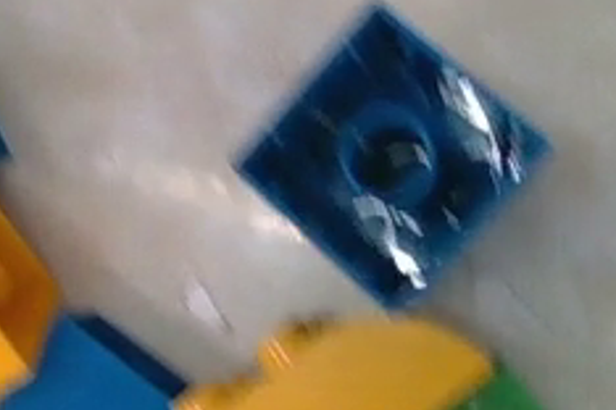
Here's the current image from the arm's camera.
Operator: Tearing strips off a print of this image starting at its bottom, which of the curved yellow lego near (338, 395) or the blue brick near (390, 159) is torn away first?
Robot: the curved yellow lego
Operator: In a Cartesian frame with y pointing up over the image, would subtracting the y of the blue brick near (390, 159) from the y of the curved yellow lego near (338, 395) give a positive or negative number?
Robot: negative
